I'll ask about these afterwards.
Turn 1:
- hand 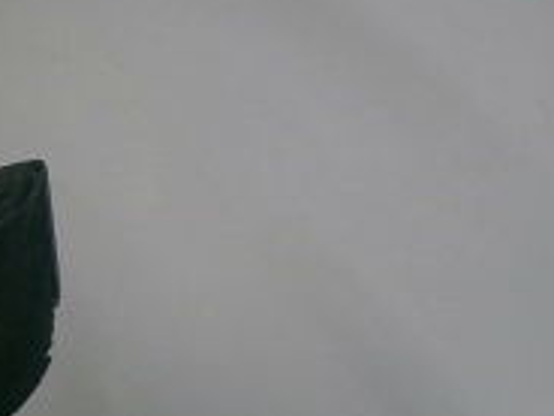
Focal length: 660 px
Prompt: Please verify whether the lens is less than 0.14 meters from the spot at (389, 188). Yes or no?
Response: No.

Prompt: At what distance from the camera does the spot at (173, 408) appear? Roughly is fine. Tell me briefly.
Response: Roughly 0.16 meters.

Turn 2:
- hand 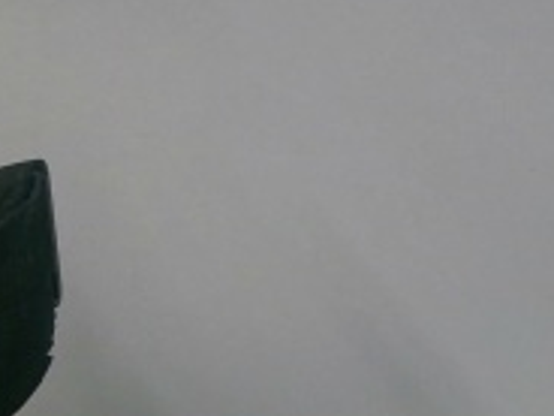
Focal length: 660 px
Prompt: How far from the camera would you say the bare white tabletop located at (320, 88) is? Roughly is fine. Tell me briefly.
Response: Its depth is about 0.24 meters.

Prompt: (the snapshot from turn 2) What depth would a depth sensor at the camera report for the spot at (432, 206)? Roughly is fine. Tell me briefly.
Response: 0.22 meters.

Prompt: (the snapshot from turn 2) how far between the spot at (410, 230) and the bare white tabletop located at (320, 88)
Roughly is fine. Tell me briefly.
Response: About 0.06 meters.

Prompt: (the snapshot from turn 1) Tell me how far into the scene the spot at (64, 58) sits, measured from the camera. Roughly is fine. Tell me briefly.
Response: About 0.21 meters.

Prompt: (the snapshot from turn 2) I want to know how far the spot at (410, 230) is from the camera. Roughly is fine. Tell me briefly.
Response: Roughly 0.21 meters.

